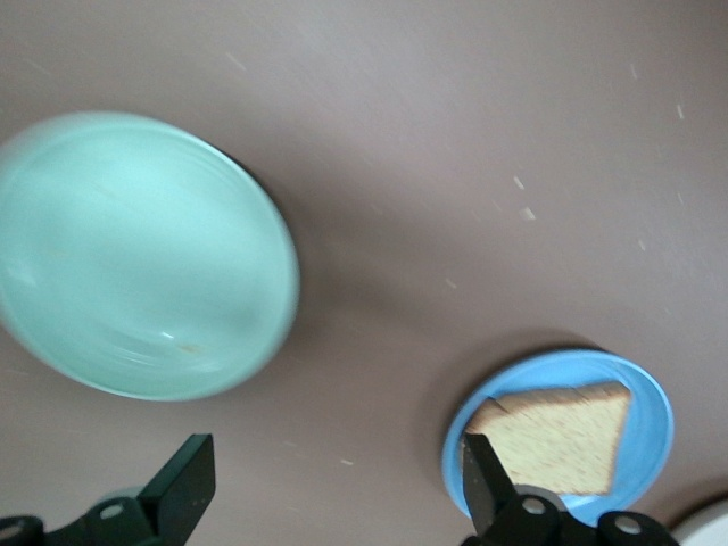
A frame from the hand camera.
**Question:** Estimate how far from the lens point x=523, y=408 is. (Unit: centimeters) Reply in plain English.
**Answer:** In this image, the depth of point x=523, y=408 is roughly 34.2 centimeters.

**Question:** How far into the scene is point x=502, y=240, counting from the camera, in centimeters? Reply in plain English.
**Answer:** Point x=502, y=240 is at a depth of 32.2 centimeters.

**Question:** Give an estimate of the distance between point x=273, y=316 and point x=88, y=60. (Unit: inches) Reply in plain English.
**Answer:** Measured in 3D, the distance from point x=273, y=316 to point x=88, y=60 is 7.7 inches.

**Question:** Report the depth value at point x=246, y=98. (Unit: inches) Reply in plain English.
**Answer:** Relative to the camera, point x=246, y=98 sits at a depth of 10.8 inches.

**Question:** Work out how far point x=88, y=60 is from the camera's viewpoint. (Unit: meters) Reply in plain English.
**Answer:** In this image, the depth of point x=88, y=60 is roughly 0.259 meters.

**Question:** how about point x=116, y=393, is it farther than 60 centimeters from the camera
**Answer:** no

